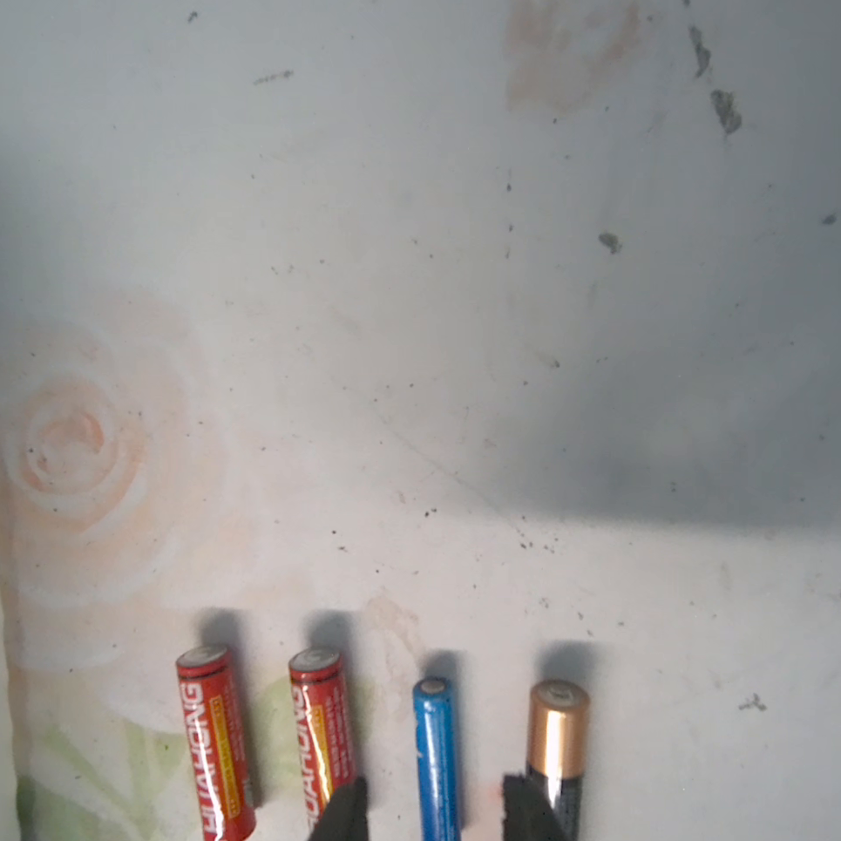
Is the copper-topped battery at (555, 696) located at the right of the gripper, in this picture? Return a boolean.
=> true
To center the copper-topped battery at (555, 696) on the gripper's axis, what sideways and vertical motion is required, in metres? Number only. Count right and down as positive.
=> [0.033, 0.021]
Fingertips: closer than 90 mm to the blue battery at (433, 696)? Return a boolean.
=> true
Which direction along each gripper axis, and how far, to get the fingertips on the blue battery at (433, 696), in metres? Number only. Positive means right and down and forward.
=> [0.004, 0.024, 0.043]
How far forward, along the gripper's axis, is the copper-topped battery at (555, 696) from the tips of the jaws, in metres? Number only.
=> 0.040
